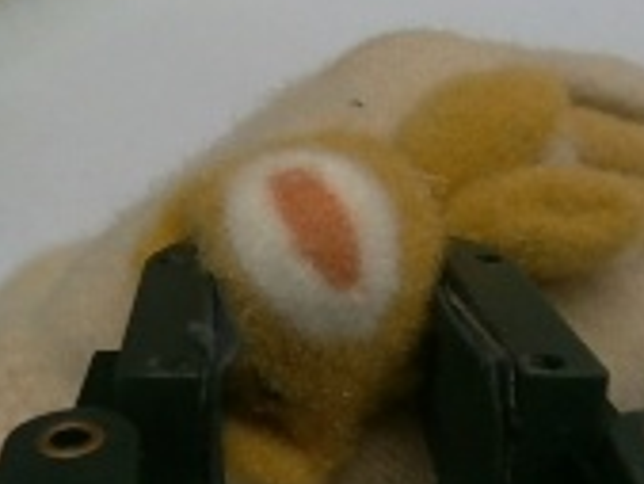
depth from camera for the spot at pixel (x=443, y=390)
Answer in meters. 0.090 meters.
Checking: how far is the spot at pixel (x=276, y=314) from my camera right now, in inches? 3.6 inches.
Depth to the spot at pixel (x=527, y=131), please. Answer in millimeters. 120 millimeters.
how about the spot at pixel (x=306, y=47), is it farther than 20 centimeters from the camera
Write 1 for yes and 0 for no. 1
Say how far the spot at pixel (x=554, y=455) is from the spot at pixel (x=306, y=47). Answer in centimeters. 27.8 centimeters.
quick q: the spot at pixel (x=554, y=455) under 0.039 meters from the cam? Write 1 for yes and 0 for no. 0
